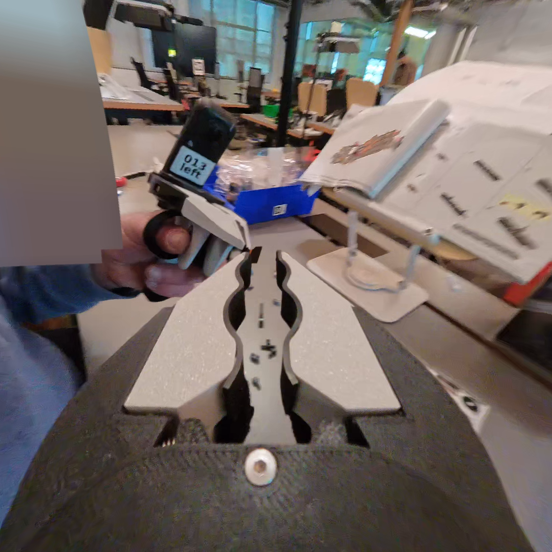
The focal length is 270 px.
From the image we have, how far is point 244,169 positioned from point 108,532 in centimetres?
82.0

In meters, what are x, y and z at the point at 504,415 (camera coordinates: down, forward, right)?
(0.191, 0.386, 0.312)

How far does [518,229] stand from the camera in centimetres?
37.7

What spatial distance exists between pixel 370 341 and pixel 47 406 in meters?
0.33

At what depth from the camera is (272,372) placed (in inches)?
15.42

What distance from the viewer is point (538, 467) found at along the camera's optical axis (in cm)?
33.6

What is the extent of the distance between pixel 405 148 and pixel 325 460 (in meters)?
0.54

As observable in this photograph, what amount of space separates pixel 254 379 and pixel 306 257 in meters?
0.35

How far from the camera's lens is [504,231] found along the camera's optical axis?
1.258ft

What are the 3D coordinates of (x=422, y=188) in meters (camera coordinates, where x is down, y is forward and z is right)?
(-0.143, 0.456, 0.238)

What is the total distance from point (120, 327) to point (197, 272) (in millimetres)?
239

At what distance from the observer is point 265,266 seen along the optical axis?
60.7 centimetres

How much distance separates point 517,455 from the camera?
34.4 centimetres

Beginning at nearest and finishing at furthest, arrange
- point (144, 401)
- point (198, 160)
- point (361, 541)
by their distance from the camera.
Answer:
1. point (361, 541)
2. point (144, 401)
3. point (198, 160)

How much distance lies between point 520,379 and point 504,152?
0.35m

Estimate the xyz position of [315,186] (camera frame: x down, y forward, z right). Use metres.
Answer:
(-0.222, 0.681, 0.095)

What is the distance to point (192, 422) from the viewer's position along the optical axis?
5.8 centimetres

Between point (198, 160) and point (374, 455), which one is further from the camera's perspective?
point (198, 160)

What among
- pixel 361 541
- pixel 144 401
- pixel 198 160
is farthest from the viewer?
pixel 198 160

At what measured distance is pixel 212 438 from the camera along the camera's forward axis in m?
0.31

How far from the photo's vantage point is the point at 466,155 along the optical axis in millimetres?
443

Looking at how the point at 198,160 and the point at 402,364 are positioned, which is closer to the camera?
the point at 402,364
